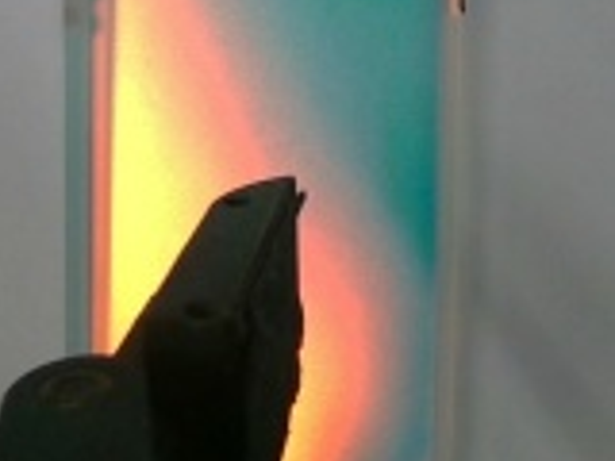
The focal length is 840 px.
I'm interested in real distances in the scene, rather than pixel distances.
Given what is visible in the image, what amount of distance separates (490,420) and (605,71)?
0.232 feet

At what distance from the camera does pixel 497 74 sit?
0.505 ft

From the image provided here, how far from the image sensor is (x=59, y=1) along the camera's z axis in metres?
0.166

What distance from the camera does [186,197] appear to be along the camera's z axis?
166 mm

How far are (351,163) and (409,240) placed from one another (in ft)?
0.061

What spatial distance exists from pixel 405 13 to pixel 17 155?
0.265 feet

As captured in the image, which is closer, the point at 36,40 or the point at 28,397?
the point at 28,397

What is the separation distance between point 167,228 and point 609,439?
3.75 inches

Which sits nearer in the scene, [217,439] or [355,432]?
[217,439]

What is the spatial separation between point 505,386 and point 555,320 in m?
0.016

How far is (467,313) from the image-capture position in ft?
0.524

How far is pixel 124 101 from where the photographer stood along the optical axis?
16.6 cm

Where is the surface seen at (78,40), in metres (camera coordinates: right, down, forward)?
(-0.044, -0.037, 0.166)

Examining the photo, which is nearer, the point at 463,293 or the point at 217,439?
the point at 217,439

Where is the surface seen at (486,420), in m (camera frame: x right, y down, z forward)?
(0.035, 0.037, 0.162)

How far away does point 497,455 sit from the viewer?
16.2 cm

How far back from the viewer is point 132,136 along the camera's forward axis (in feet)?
0.545

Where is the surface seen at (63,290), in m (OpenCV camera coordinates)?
(-0.047, 0.011, 0.172)

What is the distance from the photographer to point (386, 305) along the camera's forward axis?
0.162 meters

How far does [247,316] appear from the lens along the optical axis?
0.075 m
